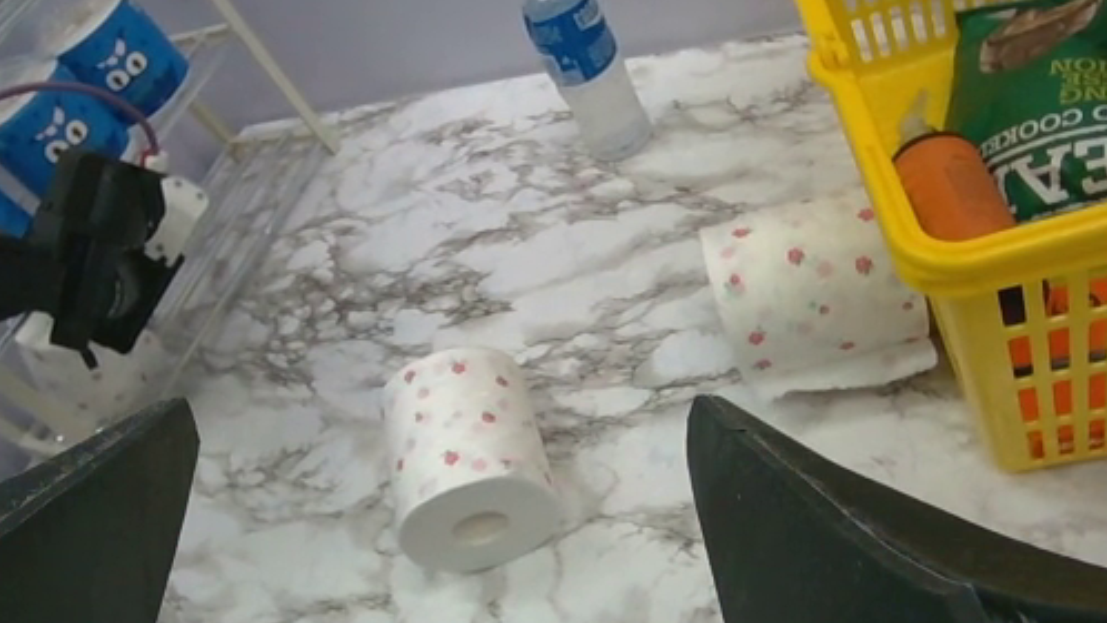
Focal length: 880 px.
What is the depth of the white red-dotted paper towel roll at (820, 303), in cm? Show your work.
Physical size ~ 12.0 cm
Opposite edges: (792, 203), (844, 387)
Size in pixels = sqrt((844 - 792)**2 + (387 - 203)**2) = 191 px
Distance = focal length * physical size / size in pixels = 880 * 12.0 / 191 = 55.3 cm
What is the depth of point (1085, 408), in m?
0.424
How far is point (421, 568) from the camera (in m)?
0.636
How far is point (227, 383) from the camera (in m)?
0.877
